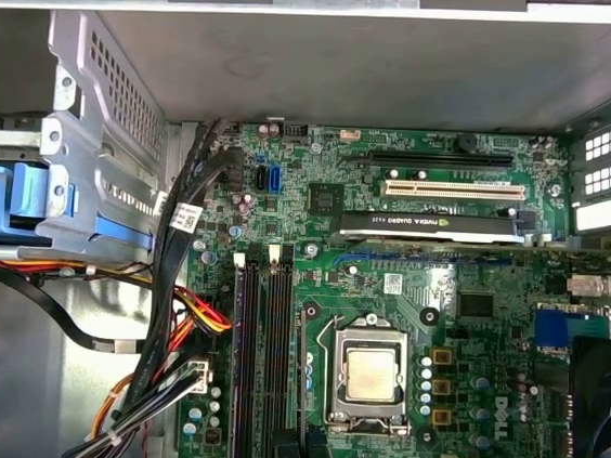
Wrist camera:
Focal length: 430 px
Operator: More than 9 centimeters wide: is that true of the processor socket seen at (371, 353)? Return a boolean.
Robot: False
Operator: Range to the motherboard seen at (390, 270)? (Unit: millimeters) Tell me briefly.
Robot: In this image, the depth of the motherboard seen at (390, 270) is roughly 272 millimeters.
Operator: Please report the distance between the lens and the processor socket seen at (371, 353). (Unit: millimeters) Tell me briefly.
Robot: The camera is separated from the processor socket seen at (371, 353) by 263 millimeters.
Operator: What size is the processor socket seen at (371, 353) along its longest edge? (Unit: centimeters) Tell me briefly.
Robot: The estimated length of the processor socket seen at (371, 353) is 7 centimeters.
